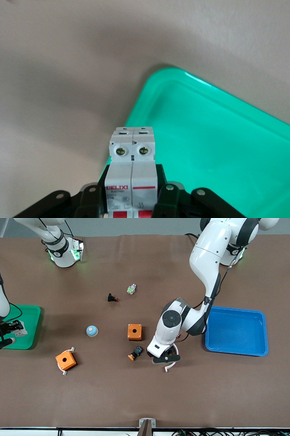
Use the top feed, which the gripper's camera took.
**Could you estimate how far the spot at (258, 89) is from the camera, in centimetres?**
around 23.2 cm

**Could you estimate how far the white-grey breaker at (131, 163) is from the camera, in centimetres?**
around 13.9 cm

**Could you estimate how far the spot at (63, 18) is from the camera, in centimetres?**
around 22.6 cm

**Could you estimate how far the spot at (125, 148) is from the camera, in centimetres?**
around 14.1 cm

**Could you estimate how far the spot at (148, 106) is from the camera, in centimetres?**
around 25.4 cm

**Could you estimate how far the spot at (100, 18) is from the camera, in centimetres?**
around 22.1 cm

